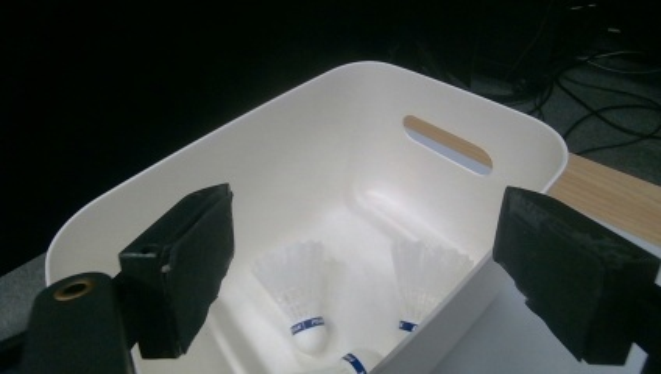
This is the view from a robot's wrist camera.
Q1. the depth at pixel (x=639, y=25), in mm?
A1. That's 1433 mm.

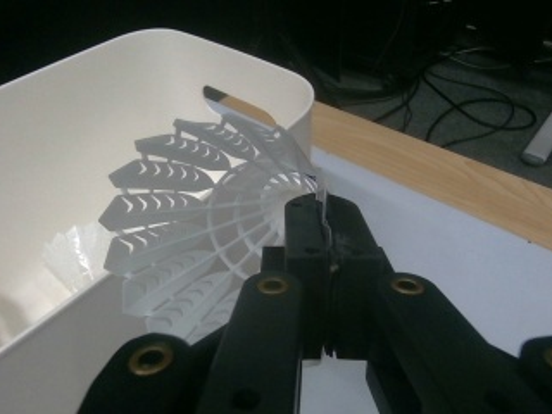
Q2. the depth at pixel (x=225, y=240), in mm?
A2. That's 151 mm.

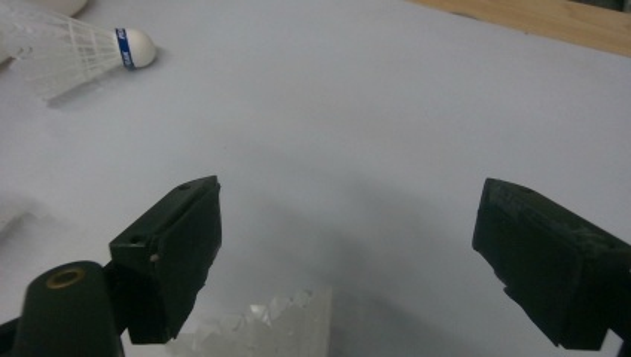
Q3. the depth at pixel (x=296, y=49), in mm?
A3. That's 250 mm.

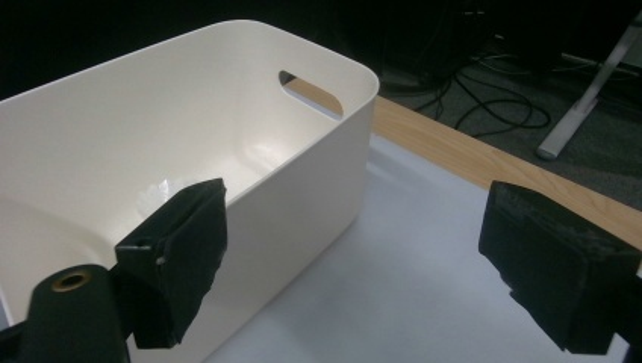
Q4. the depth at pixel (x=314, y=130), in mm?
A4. That's 319 mm.

